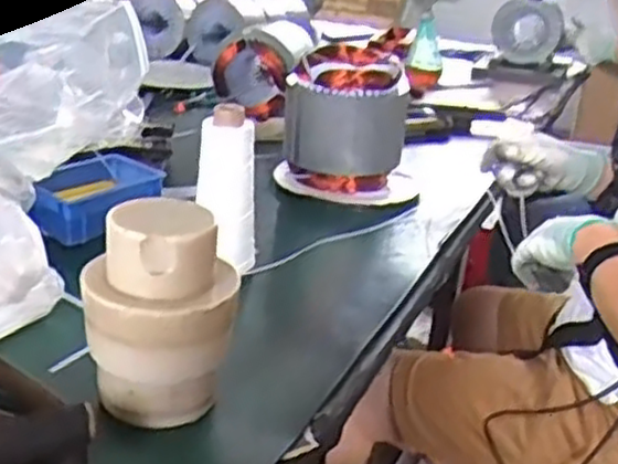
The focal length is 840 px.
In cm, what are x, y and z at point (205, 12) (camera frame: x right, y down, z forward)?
(-23.4, -49.7, 189.8)

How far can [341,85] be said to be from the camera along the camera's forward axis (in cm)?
105.8

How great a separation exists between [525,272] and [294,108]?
1.185 feet

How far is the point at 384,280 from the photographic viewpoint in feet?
3.245

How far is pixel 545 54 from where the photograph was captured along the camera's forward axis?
85.25 inches

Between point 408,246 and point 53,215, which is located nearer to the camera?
point 53,215

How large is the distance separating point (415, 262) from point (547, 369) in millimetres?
239

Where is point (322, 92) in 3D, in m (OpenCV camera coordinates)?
(0.017, -0.176, 1.060)

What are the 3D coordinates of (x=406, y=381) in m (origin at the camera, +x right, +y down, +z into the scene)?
(0.137, 0.210, 1.178)

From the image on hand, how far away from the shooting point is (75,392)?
0.663m

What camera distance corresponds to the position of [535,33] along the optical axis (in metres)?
2.169

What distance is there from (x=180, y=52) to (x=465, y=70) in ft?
2.905

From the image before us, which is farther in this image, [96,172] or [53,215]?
[96,172]

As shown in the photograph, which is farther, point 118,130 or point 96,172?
point 118,130

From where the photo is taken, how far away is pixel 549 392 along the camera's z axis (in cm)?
101.1

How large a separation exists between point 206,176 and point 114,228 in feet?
0.920

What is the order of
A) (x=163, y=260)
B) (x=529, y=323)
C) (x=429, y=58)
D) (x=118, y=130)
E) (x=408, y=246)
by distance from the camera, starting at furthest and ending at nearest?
(x=429, y=58) → (x=529, y=323) → (x=118, y=130) → (x=408, y=246) → (x=163, y=260)

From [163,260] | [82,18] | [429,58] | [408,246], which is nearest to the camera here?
[163,260]

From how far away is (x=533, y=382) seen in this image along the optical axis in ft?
3.450

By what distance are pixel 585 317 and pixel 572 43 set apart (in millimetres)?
1324

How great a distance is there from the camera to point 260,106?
1.475 meters

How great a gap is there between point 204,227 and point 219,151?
251 millimetres

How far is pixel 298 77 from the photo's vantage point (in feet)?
3.580
